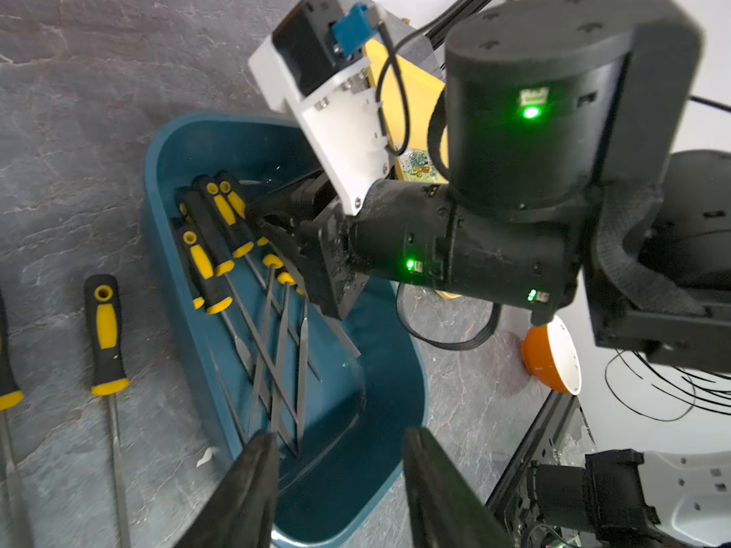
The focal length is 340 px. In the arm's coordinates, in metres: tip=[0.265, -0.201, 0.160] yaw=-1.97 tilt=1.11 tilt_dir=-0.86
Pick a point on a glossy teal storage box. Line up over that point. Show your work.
Glossy teal storage box: at (368, 399)
Spot straight below the gripper: (165, 435)
Offset right in the picture ≈ 0.162 m
Offset up in the picture ≈ 0.025 m
Picture right, in the arm's axes = (cos(yaw), sin(yaw)) = (cos(-1.97), sin(-1.97)) = (-0.389, -0.921)
Picture up, in the arm's axes = (-sin(yaw), cos(yaw)) = (0.921, -0.389)
Move = offset right × picture right + offset up × picture up = 0.162 × (-0.389, -0.921) + 0.025 × (0.921, -0.389) = (-0.040, -0.159) m
Goal = tip + move = (0.265, -0.201) + (-0.040, -0.159) = (0.225, -0.360) m
Distance to move = √((-0.040)² + (-0.159)²) = 0.164 m
Already lined up (within 0.02 m)? 0.164 ≥ 0.02, so no
